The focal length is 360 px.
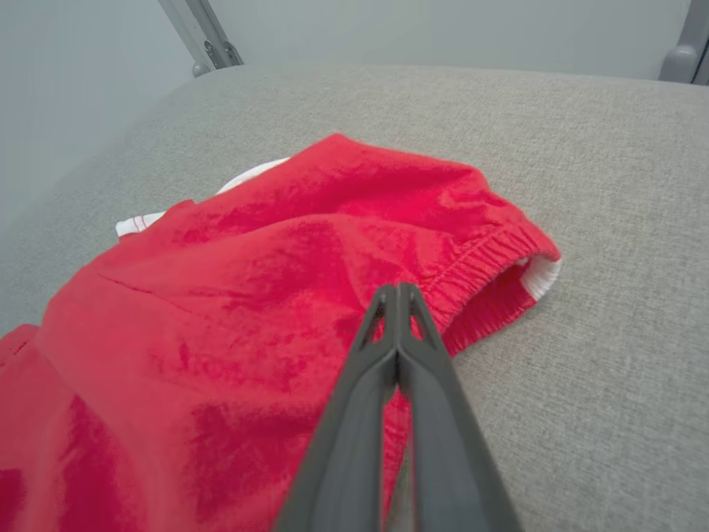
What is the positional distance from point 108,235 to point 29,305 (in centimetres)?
7.6

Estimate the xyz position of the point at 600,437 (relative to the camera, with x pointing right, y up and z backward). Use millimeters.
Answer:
(89, -62, -124)

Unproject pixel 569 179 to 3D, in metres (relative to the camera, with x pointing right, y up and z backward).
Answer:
(0.121, 0.049, -0.195)

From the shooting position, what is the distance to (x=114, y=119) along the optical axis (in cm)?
76.7

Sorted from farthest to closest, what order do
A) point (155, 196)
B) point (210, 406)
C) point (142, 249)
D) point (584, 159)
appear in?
point (155, 196)
point (584, 159)
point (142, 249)
point (210, 406)

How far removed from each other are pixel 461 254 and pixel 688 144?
176mm

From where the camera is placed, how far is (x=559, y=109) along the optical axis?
24.1 cm

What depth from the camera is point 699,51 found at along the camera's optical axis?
447mm

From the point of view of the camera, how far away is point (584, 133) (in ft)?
0.714

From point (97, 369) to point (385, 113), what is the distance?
9.91 inches

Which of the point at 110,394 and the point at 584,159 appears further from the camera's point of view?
the point at 584,159

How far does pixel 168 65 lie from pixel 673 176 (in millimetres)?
954

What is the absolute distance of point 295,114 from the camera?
328 mm

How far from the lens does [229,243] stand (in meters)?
0.155

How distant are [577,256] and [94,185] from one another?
419mm

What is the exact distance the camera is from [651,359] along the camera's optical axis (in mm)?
132

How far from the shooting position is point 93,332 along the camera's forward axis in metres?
0.150

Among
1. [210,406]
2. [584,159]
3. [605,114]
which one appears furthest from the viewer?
[605,114]

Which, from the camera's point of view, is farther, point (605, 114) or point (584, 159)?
point (605, 114)

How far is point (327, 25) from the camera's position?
0.751 meters

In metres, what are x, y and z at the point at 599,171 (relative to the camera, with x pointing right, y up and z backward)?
(0.138, 0.053, -0.194)

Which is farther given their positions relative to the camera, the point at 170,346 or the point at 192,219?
the point at 192,219

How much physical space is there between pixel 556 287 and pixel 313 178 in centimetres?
12.3
